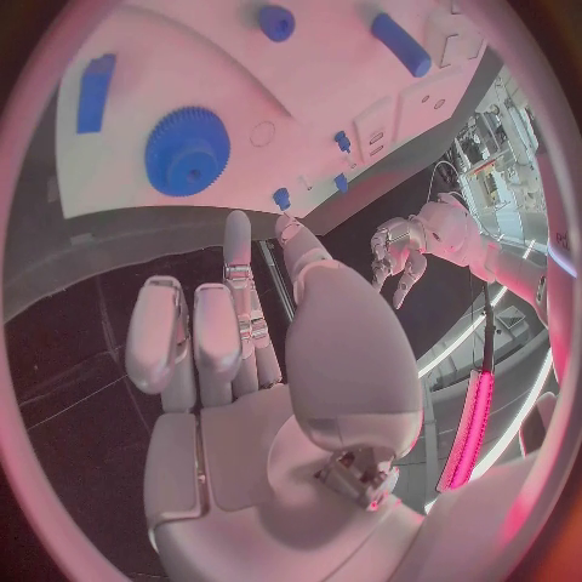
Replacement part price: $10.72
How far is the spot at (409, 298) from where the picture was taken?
1020 millimeters

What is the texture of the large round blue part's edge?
Ridged with small teeth

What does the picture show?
A fisheye view of a pale robotic hand near a light-coloured surface holding several blue parts, with another robotic hand to the right.

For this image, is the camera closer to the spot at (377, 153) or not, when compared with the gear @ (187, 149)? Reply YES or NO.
NO

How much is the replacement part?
$10.72

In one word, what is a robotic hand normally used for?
Grasping

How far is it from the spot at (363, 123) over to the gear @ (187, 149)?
185 millimeters

